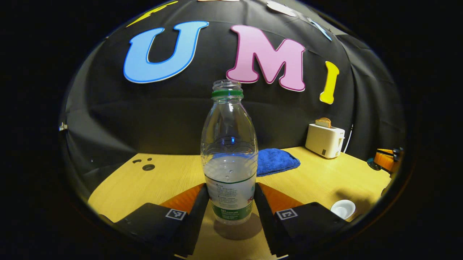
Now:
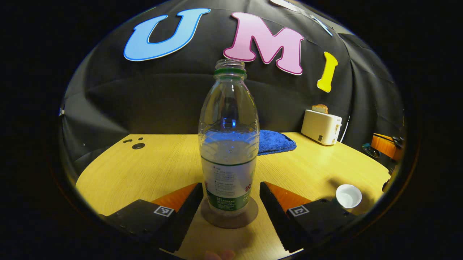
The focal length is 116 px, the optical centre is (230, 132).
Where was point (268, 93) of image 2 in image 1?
[271, 113]
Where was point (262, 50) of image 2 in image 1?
[265, 68]
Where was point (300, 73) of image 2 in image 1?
[303, 89]
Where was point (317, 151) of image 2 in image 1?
[320, 166]
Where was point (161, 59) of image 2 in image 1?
[163, 82]
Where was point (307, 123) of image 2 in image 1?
[311, 137]
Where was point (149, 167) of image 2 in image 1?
[161, 189]
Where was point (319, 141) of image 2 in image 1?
[323, 154]
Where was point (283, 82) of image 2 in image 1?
[286, 100]
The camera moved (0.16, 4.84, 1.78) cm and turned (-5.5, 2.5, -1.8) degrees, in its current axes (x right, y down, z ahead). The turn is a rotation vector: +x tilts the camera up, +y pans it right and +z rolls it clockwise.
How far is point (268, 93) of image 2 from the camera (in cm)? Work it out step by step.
Same point in image 1: (271, 113)
Lens distortion: too large to triangulate
Estimated depth ~ 41.3 cm
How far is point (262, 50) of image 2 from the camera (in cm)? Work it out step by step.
Same point in image 1: (265, 68)
Lens distortion: too large to triangulate
Estimated depth ~ 30.3 cm
